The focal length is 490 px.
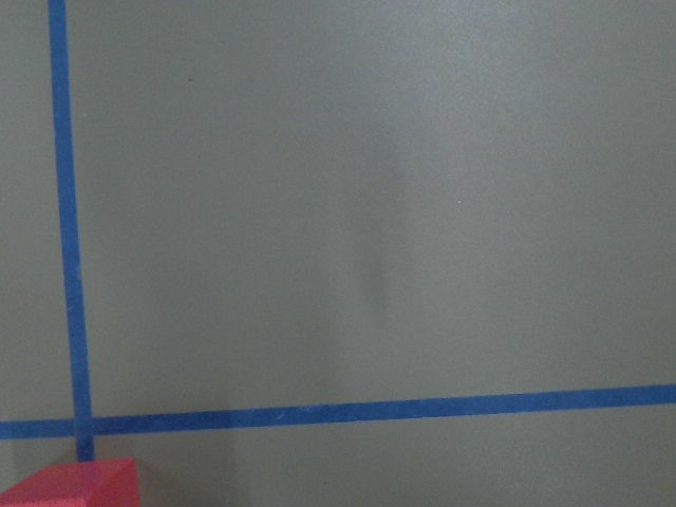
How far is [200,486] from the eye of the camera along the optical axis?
265 millimetres

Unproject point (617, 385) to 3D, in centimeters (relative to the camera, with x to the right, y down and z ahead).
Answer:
(14.6, 7.0, 25.5)

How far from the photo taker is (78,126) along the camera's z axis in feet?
0.89

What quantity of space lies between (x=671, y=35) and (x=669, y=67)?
17 mm

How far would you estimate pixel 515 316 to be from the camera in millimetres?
258

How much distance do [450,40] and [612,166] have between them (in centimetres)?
10.9

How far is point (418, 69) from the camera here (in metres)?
0.26

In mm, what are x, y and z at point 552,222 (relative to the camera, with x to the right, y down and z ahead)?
(114, -16, 258)

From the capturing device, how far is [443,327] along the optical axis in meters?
0.26

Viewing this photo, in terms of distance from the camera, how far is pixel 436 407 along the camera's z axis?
25.9 centimetres

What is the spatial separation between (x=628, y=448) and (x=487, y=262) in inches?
4.78

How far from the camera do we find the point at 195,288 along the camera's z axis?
267 millimetres

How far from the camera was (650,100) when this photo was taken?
256 millimetres

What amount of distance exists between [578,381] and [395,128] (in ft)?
0.54

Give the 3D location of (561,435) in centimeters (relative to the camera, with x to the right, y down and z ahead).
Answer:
(11.7, 9.7, 25.6)

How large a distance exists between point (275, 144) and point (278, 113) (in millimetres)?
17

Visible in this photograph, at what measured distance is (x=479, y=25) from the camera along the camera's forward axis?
0.26 m

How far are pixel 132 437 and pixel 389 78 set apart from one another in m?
0.24
